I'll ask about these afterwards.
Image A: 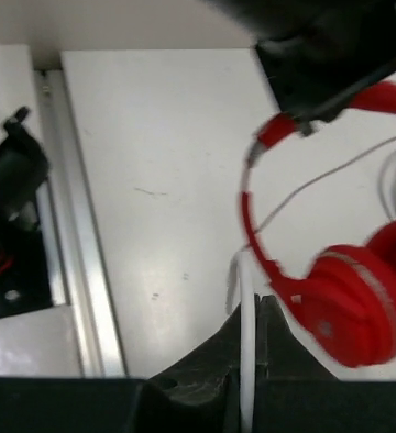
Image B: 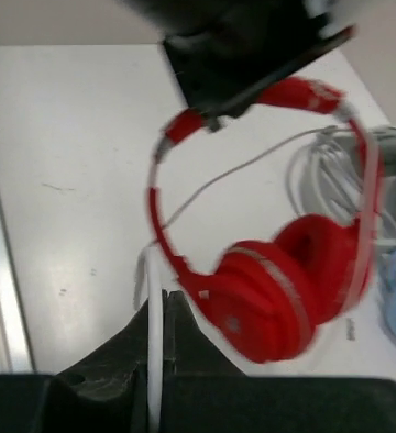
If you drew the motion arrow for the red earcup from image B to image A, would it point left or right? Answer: right
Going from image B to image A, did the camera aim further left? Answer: yes
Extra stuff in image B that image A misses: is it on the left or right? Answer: right
